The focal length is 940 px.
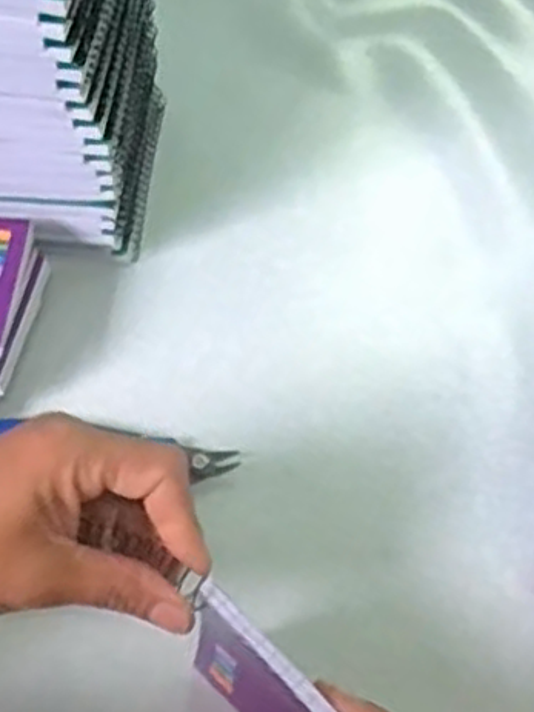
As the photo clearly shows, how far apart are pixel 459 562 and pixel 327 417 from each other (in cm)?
9.2

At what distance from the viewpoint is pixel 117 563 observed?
0.319 meters

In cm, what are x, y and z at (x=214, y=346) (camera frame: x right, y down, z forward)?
(-2.8, -0.5, 48.8)

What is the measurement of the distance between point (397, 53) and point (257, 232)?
0.174m

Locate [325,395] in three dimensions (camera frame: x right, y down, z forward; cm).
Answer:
(2.8, 2.0, 47.0)

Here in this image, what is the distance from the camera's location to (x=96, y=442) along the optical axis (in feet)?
1.020

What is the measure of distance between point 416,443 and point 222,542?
0.106 metres

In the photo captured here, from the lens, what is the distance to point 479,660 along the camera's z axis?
0.396m

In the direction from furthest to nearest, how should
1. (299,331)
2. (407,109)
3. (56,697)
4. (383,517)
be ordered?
(407,109), (299,331), (383,517), (56,697)

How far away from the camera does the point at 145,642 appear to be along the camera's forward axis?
388 millimetres

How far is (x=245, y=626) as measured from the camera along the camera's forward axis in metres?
0.323

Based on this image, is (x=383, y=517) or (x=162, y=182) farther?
(x=162, y=182)

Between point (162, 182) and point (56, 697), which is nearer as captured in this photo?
point (56, 697)

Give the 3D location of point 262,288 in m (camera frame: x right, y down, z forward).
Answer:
(-0.003, -0.036, 0.508)

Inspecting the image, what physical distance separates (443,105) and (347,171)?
8.4cm

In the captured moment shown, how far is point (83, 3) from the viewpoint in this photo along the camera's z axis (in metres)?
0.390

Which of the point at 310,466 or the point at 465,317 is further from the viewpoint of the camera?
the point at 465,317

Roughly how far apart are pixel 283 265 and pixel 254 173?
6.7 centimetres

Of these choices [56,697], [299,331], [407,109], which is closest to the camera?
[56,697]

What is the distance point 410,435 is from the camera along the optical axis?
1.498ft

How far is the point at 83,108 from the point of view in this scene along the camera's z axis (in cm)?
42.2

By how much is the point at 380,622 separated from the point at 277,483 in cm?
7.8

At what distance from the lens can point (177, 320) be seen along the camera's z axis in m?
0.497
